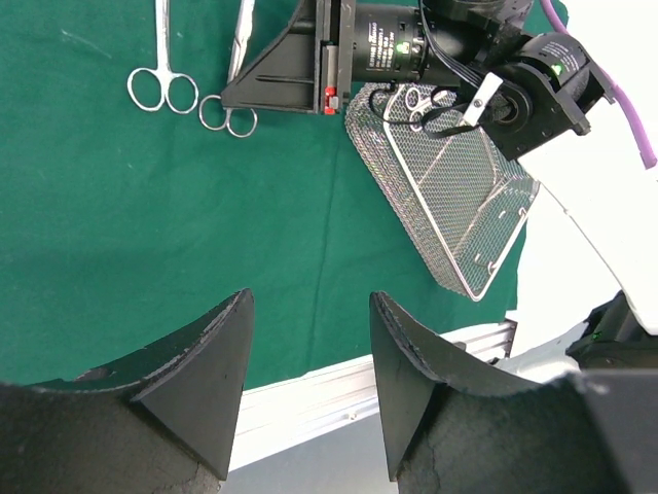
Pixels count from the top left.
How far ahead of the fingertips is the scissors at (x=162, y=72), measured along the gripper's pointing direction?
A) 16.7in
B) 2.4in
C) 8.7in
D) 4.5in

C) 8.7in

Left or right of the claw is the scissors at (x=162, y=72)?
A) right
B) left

B) left

